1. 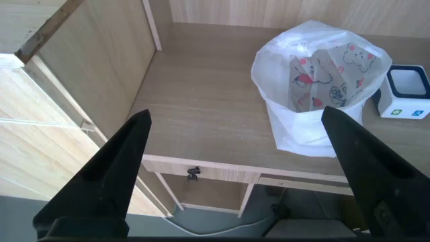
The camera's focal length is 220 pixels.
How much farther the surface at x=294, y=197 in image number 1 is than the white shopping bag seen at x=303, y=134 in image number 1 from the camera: 69.0 cm.
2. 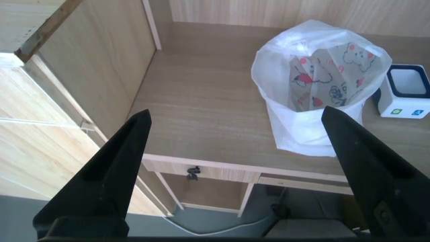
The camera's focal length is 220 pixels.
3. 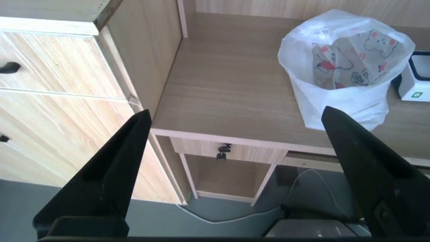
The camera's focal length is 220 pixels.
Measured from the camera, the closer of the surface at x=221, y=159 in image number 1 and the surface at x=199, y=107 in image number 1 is the surface at x=221, y=159 in image number 1.
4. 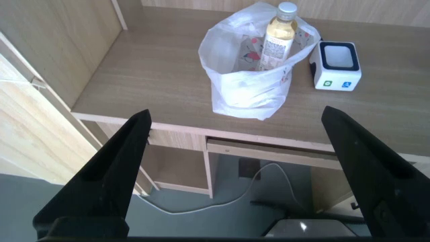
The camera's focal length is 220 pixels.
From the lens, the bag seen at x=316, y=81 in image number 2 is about 56.3 cm away.
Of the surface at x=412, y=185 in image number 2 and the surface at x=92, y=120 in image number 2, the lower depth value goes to the surface at x=412, y=185 in image number 2.
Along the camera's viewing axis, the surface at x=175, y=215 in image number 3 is 106.6 cm out.
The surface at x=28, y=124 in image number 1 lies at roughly 38.1 cm from the camera.
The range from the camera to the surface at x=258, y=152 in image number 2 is 45.9 cm.
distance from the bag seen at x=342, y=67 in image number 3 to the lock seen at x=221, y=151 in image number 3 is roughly 39.3 cm
